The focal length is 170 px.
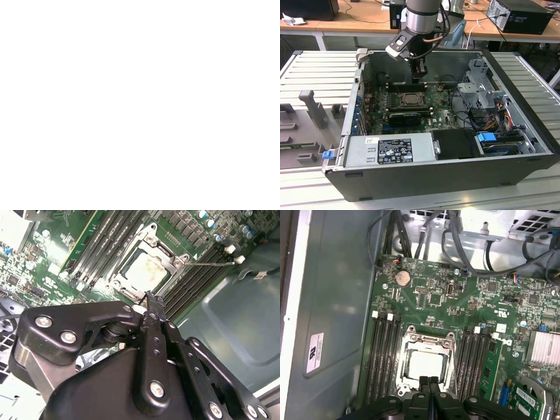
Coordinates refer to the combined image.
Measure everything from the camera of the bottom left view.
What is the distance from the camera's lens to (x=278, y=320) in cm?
15.5

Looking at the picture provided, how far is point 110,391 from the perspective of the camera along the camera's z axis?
0.061 meters

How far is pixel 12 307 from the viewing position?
0.835 ft

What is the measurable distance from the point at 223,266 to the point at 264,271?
49 mm

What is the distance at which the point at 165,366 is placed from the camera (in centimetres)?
7.7

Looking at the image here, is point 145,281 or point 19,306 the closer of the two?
point 145,281

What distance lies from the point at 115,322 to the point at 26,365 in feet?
0.162

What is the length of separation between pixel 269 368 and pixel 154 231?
176 mm

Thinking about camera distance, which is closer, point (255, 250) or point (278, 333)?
point (278, 333)

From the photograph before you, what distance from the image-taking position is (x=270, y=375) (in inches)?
5.09

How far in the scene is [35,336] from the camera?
0.208 feet

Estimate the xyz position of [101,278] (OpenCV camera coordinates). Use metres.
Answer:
(-0.050, -0.046, 0.228)

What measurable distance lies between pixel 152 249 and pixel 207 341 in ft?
0.420

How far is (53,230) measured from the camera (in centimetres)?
19.7

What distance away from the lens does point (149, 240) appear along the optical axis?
0.204 metres

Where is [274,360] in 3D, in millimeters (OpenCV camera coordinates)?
(108, 37, 137)

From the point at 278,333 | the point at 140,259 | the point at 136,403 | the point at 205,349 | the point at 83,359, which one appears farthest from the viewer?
the point at 83,359
